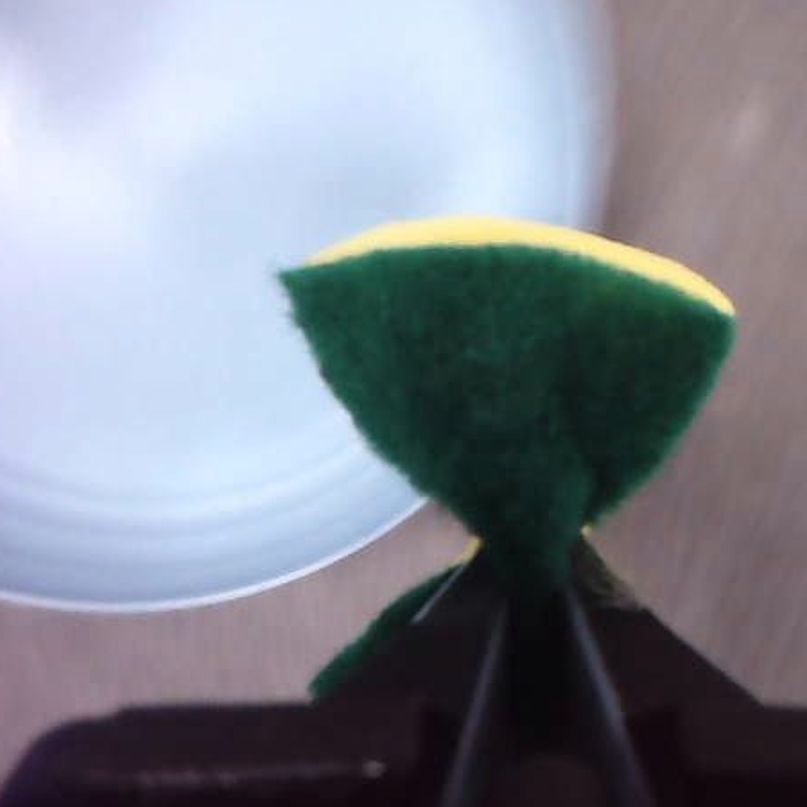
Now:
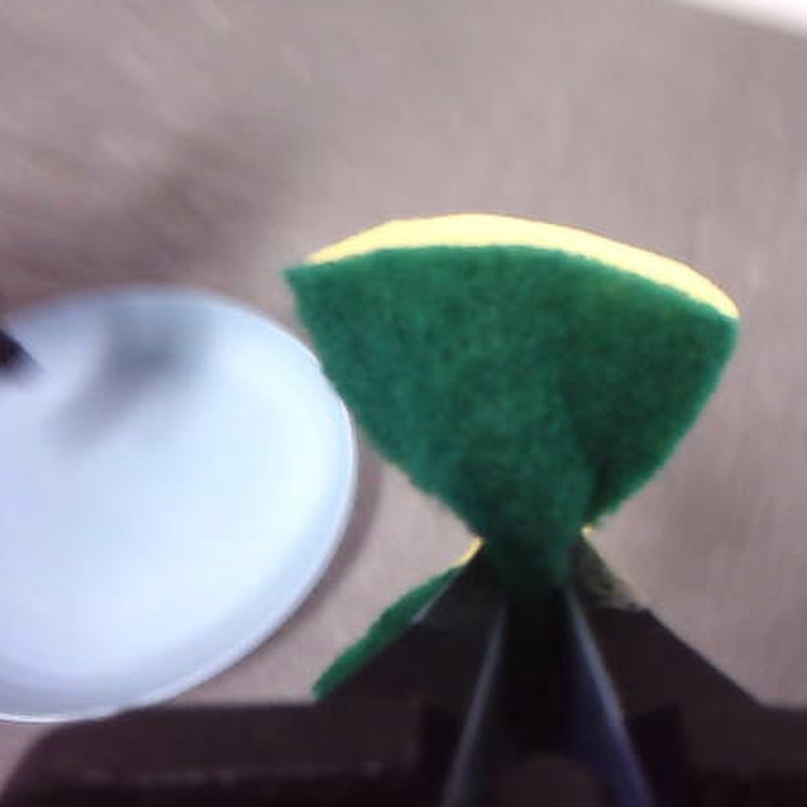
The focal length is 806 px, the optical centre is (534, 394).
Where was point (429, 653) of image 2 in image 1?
on the gripper
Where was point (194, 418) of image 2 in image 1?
[227, 189]
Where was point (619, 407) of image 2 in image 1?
moved
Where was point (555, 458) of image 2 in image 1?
moved
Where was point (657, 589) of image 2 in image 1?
[730, 474]
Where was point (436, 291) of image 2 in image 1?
moved
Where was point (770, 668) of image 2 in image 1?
out of view
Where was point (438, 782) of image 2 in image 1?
on the gripper
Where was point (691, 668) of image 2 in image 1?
on the gripper
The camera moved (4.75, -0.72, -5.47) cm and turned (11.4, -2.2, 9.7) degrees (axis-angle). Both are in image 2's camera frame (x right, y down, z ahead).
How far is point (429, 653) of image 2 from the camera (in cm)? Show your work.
Match in image 1: it moves with the camera, so can't triangulate
Depth by eye ≈ 8.9 cm
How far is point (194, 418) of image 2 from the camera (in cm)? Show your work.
Match in image 1: (227, 189)
Lens distortion: small
With the camera's turn undone = (227, 189) rotated by (-11.4, 2.2, -9.7) degrees = (253, 404)
Parallax in x = 253 − 194 = 59 px
Pixels from centre = 253 − 534 = -281 px
Depth = (focal length × move right − pixels from centre × move ahead) / parallax = (806 × 4.75 − (-281) × (-5.47)) / 59 = (3828.5 − 1537.07) / 59 = 2291.43 / 59 = 38.8 cm
